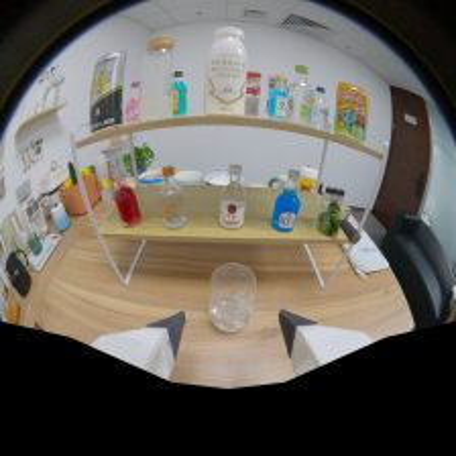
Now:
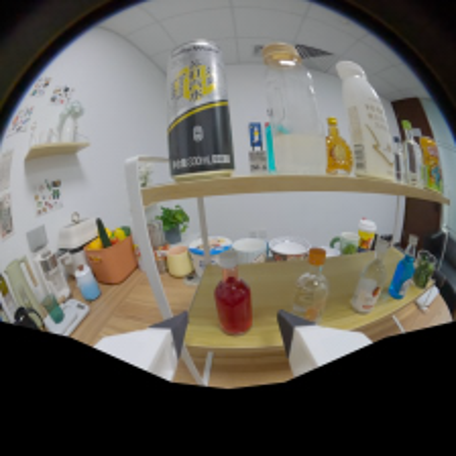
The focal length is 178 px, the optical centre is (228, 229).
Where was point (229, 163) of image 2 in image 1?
[114, 122]
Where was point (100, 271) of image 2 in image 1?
[71, 205]
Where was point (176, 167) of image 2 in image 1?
[92, 128]
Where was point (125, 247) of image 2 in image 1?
[90, 182]
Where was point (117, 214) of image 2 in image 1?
[88, 156]
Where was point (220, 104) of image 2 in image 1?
[114, 91]
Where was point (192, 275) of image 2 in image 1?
hidden
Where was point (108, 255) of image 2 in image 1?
[77, 190]
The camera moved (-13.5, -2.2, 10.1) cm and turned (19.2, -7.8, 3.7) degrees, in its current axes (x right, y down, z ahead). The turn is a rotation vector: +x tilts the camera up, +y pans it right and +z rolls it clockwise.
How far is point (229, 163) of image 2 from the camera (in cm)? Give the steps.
Same point in image 1: (114, 122)
Lens distortion: too large to triangulate
Depth ~ 12.9 cm
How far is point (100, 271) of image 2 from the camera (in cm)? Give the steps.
Same point in image 1: (71, 205)
Lens distortion: too large to triangulate
Depth ~ 51.7 cm
